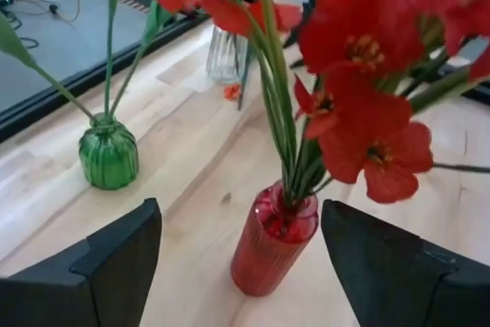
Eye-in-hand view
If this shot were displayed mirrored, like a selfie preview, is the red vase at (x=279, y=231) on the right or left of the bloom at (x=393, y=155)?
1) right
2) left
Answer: 1
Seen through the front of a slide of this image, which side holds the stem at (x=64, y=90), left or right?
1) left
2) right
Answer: 1
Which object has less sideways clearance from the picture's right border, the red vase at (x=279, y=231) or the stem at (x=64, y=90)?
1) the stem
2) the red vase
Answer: 2
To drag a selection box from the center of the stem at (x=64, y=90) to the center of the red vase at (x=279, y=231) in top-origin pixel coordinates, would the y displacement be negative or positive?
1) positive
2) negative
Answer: 1
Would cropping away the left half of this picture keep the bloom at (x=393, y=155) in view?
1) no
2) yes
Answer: 2
